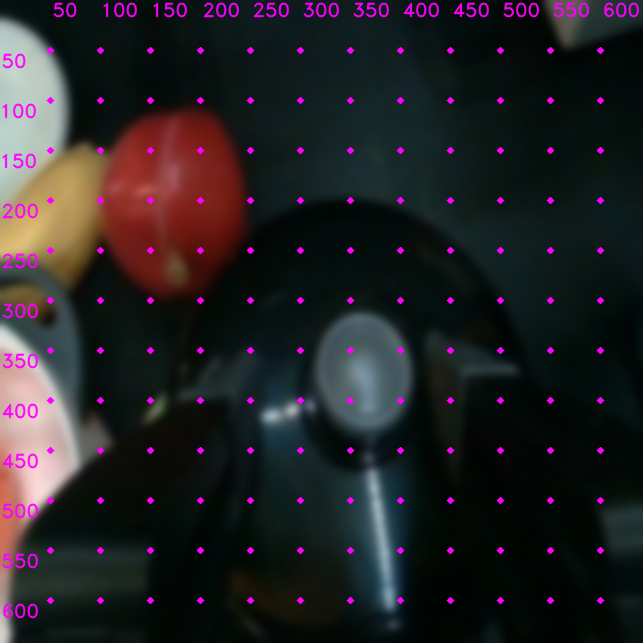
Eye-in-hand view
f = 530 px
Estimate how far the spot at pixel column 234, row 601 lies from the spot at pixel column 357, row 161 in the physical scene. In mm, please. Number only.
145
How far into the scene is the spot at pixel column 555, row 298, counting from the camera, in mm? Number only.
202
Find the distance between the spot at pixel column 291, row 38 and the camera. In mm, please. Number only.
243
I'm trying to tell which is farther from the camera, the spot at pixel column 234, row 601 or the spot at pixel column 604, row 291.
spot at pixel column 604, row 291
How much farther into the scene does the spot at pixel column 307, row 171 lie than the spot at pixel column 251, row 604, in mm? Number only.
98
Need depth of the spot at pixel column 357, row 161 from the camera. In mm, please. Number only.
223
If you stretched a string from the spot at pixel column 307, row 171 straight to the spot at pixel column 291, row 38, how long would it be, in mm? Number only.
56
